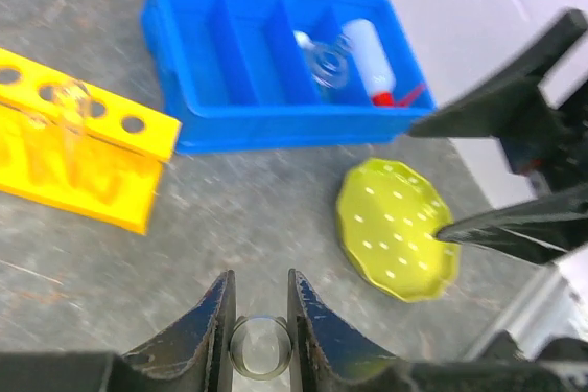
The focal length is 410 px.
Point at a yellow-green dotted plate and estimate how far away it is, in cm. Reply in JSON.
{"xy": [391, 212], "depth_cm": 54.8}
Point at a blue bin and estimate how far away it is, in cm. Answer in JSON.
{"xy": [239, 88], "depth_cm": 47.2}
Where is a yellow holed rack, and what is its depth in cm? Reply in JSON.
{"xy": [26, 144], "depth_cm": 32.7}
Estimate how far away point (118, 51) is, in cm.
45.8
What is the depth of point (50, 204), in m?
0.369
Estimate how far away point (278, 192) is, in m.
0.489
